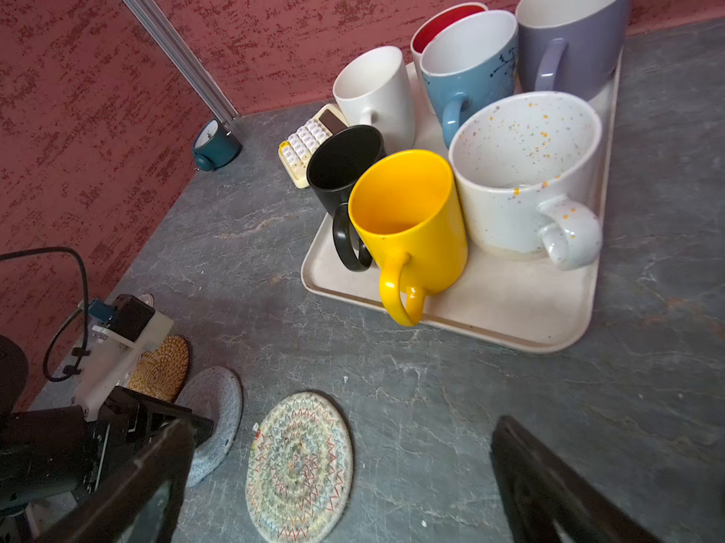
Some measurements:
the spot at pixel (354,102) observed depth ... 12.6in
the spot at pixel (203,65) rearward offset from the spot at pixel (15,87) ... 8.3in
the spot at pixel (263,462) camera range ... 10.7in
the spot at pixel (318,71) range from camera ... 22.1in
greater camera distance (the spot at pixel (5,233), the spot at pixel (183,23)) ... the spot at pixel (183,23)
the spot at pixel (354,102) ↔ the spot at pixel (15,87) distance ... 22.8in
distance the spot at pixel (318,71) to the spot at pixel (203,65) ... 11.9in
